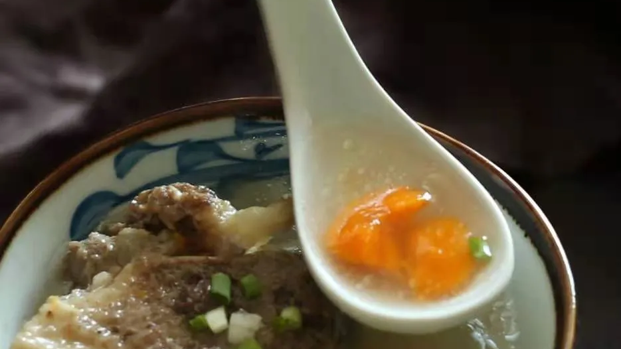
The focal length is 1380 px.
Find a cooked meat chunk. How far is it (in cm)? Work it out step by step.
Position in the image: (165, 316)
Edges: (21, 330), (337, 316)
Size in the image = sqrt((337 - 21)^2 + (330 - 316)^2) = 316 px
True size: about 6.3 cm
Distance = focal length * true size / size in the image = 1380 * 6.3 / 316 = 27.5 cm
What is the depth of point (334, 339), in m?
0.279
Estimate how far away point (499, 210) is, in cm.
28.2
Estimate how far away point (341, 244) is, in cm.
28.1
